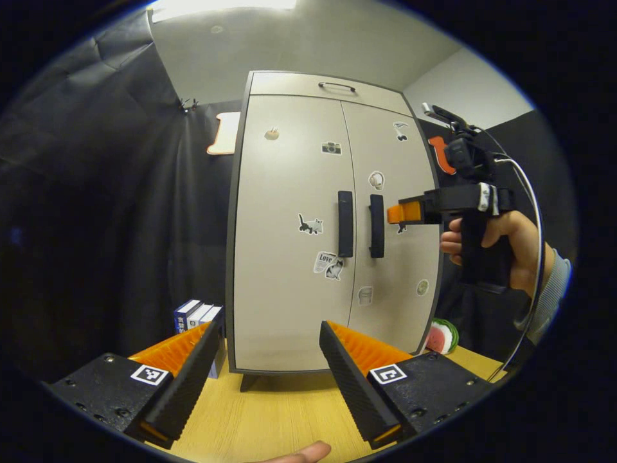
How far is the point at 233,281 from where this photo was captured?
369 mm

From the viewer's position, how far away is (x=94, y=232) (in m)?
0.312

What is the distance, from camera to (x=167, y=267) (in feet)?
2.330

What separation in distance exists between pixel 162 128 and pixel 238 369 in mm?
987

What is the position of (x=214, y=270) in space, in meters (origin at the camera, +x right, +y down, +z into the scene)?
(-0.414, 0.199, 0.829)

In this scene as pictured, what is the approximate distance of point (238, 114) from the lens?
2.655 ft

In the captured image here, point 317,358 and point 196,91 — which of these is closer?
point 317,358

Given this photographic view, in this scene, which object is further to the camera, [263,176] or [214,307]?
[214,307]

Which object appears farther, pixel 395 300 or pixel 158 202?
pixel 158 202

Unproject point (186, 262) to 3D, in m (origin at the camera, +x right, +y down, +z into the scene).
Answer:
(-0.543, 0.159, 0.798)

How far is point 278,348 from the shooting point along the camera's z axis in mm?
374

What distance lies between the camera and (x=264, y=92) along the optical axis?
421 mm

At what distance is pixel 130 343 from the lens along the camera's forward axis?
0.392 m

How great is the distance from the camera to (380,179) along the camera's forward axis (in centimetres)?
43.4

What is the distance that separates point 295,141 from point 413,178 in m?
0.299

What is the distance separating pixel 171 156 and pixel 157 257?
1.690ft

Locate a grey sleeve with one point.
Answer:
[556, 293]

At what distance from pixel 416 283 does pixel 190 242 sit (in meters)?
0.875
